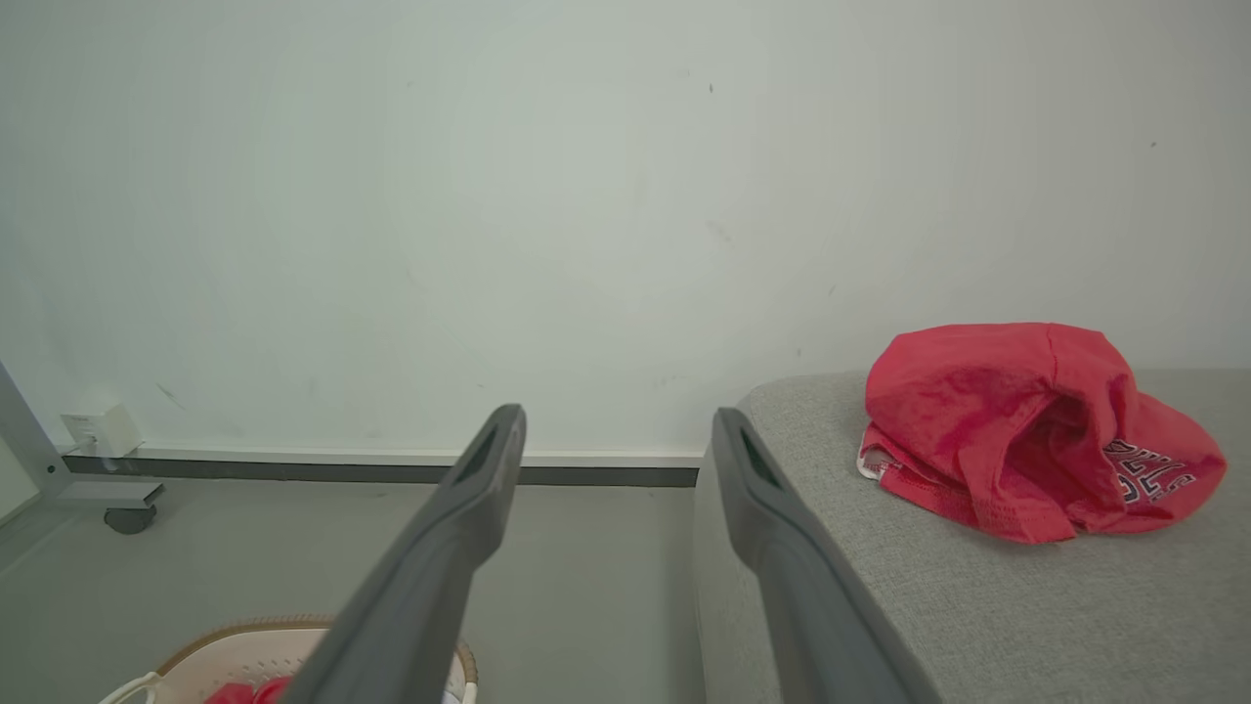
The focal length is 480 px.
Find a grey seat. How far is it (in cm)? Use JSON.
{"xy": [1097, 617], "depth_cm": 20.6}
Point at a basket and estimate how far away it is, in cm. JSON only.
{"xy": [254, 651], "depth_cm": 44.8}
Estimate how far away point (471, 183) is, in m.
0.607
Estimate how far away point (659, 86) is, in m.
0.546
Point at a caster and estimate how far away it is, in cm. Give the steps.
Position in the image: (128, 521)
Endpoints: (106, 522), (153, 519)
Size in pixels = √((153 - 106)² + (522 - 519)²) = 47 px
Actual size ≈ 7.2 cm
Distance from the camera = focal length × actual size / size in pixels = 480 × 7.2 / 47 = 73.5 cm
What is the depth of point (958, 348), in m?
0.292
